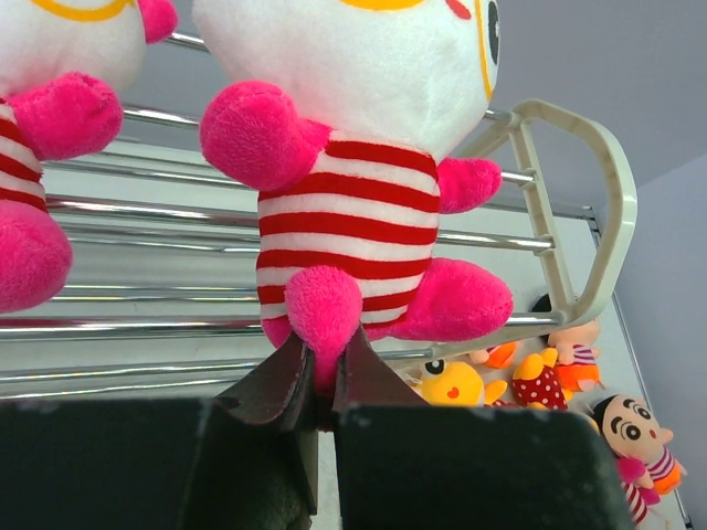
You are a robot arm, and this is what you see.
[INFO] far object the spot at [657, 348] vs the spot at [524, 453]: the spot at [657, 348]
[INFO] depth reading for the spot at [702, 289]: 82.9 cm
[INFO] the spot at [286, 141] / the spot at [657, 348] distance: 103.6 cm
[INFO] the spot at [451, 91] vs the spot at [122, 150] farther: the spot at [122, 150]
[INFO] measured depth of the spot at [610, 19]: 47.9 cm
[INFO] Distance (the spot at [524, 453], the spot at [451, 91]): 13.5 cm
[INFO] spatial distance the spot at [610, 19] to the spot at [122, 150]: 61.6 cm
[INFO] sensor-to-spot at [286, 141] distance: 12.1 cm
